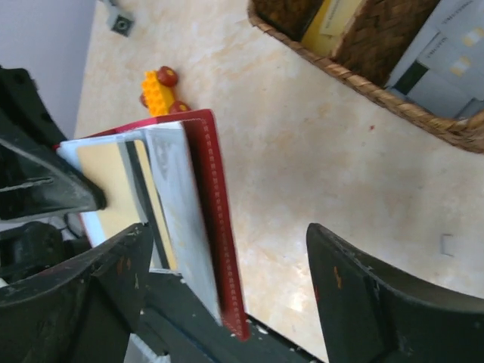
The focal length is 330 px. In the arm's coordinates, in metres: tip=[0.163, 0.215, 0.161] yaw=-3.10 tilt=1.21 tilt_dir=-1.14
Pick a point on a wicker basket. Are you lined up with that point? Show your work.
Wicker basket: at (387, 22)
Going straight down, the gripper lands at: (226, 228)
Error right in the image ≈ 0.046 m
Error up in the image ≈ 0.135 m
Image right, in the arm's axes = (cos(yaw), sin(yaw)) = (cos(-3.10), sin(-3.10)) = (-0.999, -0.042)
Image up, in the arm's axes = (-sin(yaw), cos(yaw)) = (0.042, -0.999)
Move = error right × image right + error up × image up = 0.046 × (-0.999, -0.042) + 0.135 × (0.042, -0.999) = (-0.040, -0.137) m
New position = tip + move = (0.163, 0.215) + (-0.040, -0.137) = (0.123, 0.078) m
Distance to move = √((-0.040)² + (-0.137)²) = 0.143 m
Lined up (within 0.02 m)? 0.143 ≥ 0.02, so no
